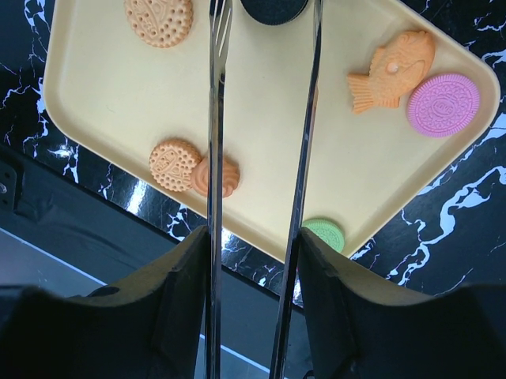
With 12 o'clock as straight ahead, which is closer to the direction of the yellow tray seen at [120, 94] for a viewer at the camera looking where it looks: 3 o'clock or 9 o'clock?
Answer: 9 o'clock.
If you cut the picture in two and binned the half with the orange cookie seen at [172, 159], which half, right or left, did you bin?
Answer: Left.
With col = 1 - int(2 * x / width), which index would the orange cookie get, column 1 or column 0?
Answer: Column 1.
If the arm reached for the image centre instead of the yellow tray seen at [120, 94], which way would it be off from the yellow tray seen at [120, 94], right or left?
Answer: Right.
